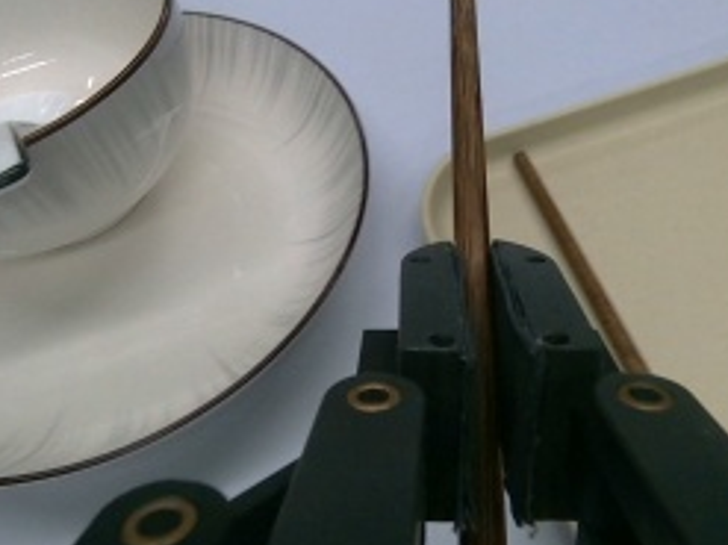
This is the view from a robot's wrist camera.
Where along the depth axis is pixel (561,101), counting from the camera?

0.247 m

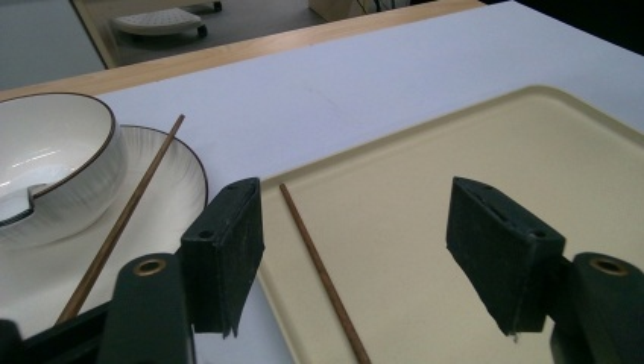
Where along the depth axis is pixel (158,128), counting from the camera?

0.325 m

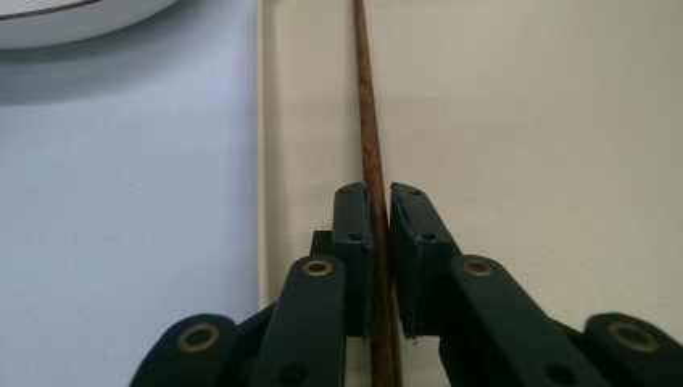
Where along the depth axis is pixel (5,207), counting from the camera?

0.116 m

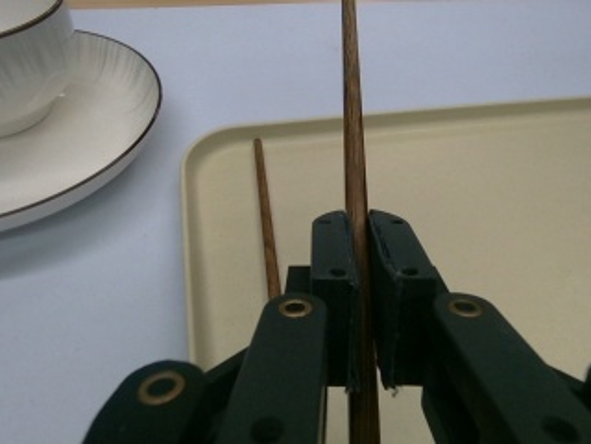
Where along the depth axis is pixel (19,419), counting from the camera?

0.153 m

